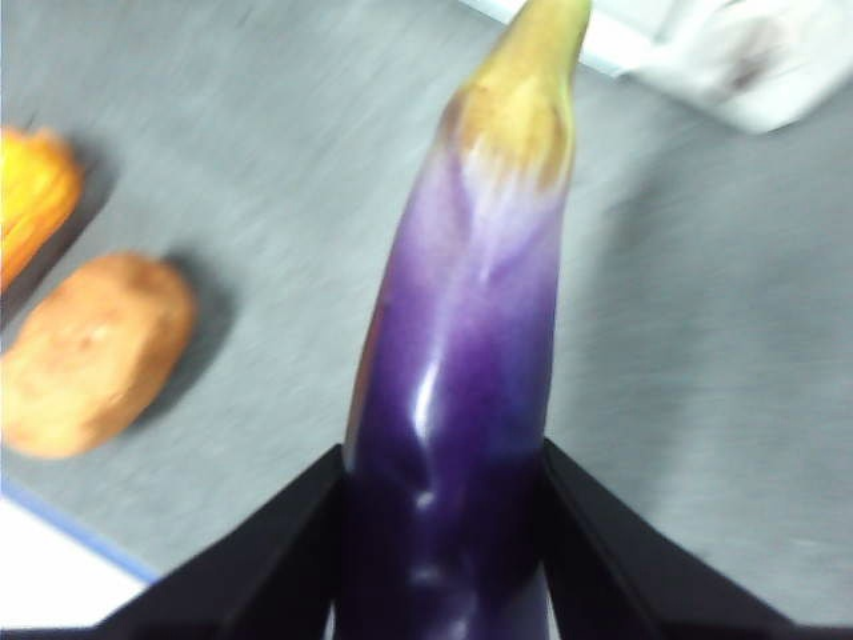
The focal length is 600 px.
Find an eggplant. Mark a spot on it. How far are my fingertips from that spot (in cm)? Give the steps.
Where the fingertips would meet: pixel (441, 462), depth ~ 12.3 cm
Eggplant: pixel (443, 447), depth ~ 8.7 cm
Forward = object depth - fingertip depth = 8.7 - 12.3 = -3.6 cm
Right of the fingertips ~ 0.0 cm
Down from the fingertips ~ -1.1 cm
Straight-line distance = sqrt(forward**2 + right**2 + down**2) = sqrt((-3.6)**2 + 0.0**2 + (-1.1)**2) = 3.8 cm
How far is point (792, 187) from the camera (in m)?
0.297
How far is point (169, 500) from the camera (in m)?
0.280
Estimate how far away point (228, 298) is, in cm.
29.4
